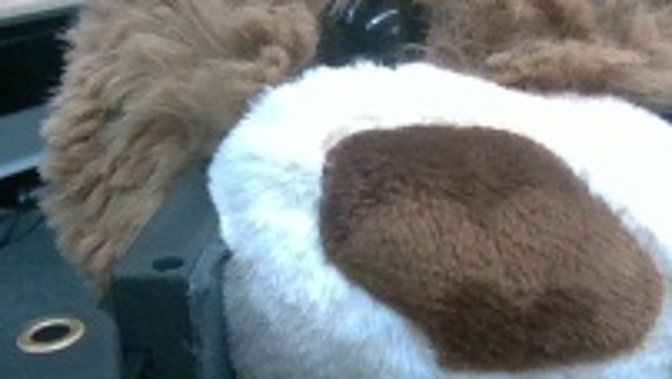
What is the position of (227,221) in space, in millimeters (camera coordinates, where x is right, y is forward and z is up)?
(-12, 85, -4)

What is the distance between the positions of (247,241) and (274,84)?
2.4cm

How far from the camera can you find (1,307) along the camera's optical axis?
1783mm

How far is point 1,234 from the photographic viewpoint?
6.867ft

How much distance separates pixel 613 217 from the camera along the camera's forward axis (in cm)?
7.7

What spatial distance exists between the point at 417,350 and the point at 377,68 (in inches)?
1.48

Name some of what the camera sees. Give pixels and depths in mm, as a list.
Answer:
- bear (477, 161): 80 mm

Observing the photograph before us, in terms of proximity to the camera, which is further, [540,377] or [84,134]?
[84,134]

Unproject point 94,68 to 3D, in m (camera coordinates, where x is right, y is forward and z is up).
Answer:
(-0.036, 0.111, 0.018)

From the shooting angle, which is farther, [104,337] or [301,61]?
[301,61]

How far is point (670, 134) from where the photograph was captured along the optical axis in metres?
0.085

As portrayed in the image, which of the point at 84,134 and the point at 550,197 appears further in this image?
the point at 84,134

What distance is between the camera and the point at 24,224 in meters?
2.141

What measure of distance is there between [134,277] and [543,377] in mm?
43

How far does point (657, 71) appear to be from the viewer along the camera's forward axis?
90 millimetres

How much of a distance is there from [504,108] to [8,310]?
6.199 feet

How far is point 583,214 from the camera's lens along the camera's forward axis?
0.249ft

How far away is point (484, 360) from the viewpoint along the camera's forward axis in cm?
7.3
